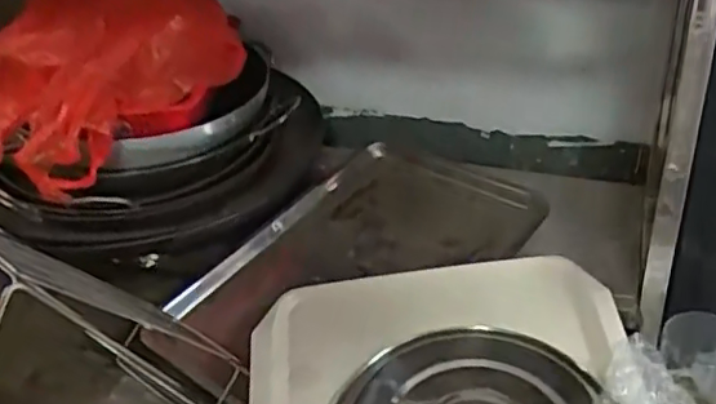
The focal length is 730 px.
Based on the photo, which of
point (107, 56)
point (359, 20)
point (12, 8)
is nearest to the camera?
point (107, 56)

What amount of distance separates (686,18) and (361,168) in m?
0.518

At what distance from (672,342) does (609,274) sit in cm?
17.0

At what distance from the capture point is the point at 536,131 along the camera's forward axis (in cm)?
129.5

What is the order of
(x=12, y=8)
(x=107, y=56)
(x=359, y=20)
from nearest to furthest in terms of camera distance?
1. (x=107, y=56)
2. (x=359, y=20)
3. (x=12, y=8)

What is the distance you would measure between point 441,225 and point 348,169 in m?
0.188

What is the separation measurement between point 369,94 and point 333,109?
3.24 inches

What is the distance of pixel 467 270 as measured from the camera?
899 mm

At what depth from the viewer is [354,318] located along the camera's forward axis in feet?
2.853

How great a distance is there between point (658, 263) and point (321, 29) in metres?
0.708

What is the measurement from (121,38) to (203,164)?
0.198 metres

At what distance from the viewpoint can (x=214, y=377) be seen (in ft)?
2.912

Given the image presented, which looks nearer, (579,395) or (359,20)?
(579,395)

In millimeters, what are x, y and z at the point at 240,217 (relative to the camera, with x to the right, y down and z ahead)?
(-171, 22, 1091)

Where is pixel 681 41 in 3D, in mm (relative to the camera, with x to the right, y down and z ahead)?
(480, -237, 1041)

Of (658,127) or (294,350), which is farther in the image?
(658,127)

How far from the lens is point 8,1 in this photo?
4.700 ft

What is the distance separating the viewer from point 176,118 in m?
0.995

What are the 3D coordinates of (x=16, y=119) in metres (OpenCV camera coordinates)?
(-0.392, -0.096, 0.879)

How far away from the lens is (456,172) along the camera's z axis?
3.592ft

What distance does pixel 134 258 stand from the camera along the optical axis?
1051 millimetres

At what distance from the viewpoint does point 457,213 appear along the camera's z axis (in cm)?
105.2

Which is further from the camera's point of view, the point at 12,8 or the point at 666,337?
the point at 12,8
